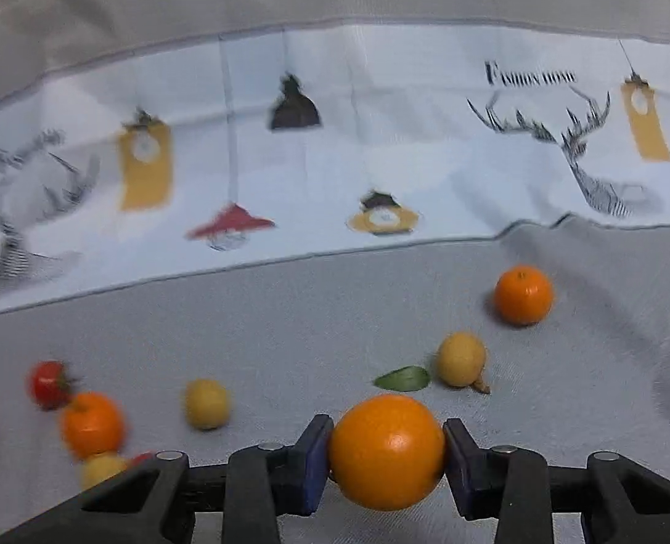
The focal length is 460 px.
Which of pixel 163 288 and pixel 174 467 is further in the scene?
pixel 163 288

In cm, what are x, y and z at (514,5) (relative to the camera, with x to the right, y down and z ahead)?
(21.3, -34.5, 48.3)

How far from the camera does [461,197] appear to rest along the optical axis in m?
0.42

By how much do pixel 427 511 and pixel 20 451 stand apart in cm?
24.3

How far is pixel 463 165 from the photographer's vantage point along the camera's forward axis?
460 mm

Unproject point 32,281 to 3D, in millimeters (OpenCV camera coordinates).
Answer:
(-296, 1, 381)

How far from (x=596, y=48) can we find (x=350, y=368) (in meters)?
0.54

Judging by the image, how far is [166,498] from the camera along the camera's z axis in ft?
0.23

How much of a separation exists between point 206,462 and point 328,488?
6.5 centimetres

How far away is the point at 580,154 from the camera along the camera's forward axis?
45.9cm

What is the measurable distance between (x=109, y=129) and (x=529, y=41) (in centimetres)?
50.5

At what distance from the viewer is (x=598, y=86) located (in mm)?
487

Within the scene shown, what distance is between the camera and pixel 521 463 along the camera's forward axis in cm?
8.4

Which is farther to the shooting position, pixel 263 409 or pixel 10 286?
pixel 10 286

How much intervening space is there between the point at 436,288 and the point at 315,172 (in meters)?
0.21

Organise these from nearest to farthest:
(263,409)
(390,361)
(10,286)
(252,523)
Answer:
(252,523) < (263,409) < (390,361) < (10,286)

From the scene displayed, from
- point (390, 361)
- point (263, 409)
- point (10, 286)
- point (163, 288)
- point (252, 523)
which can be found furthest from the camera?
point (10, 286)

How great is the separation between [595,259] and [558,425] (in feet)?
0.54

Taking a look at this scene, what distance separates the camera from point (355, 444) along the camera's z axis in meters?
0.11

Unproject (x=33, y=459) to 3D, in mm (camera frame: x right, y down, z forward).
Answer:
(-186, 105, 217)

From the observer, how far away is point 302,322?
29.8 centimetres

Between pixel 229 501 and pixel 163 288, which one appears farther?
pixel 163 288

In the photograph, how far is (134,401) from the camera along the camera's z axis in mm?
252
